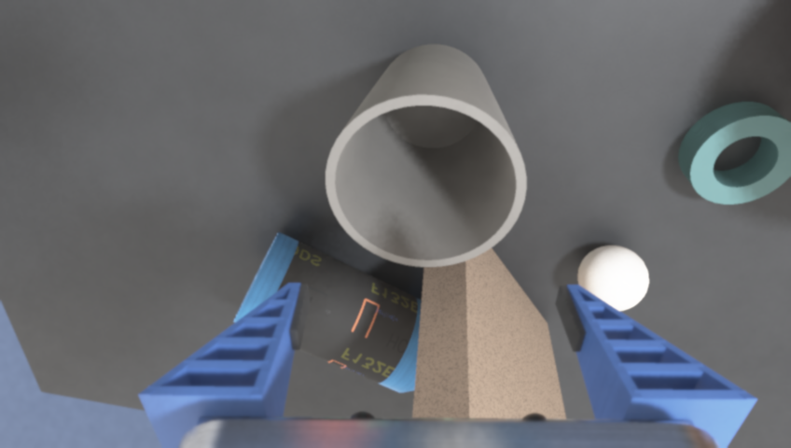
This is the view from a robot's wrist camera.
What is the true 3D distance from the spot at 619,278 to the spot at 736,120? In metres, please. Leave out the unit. 0.107
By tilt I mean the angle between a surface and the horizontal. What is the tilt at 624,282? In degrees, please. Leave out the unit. 35
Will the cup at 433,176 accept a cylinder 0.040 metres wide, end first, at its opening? yep
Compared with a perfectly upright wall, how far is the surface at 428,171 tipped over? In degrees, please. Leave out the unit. 6
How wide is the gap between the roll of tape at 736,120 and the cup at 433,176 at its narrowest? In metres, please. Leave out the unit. 0.113
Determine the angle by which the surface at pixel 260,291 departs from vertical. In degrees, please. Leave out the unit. 57
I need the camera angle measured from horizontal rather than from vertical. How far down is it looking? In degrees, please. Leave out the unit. 54
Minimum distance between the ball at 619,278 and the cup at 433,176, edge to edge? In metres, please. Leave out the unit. 0.108
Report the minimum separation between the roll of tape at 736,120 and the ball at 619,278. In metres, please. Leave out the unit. 0.052
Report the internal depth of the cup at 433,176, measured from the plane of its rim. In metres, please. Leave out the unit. 0.095
